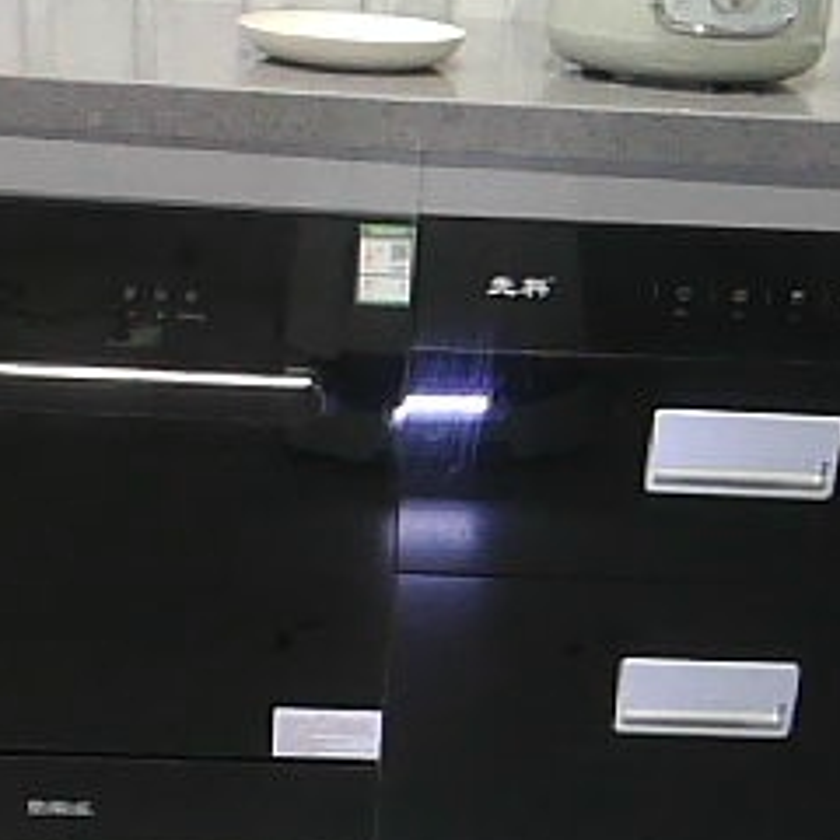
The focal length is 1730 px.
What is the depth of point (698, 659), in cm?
155.6
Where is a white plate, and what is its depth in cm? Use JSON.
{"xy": [358, 40], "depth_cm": 141.9}
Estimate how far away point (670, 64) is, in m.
1.425
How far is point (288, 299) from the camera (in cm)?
139.9
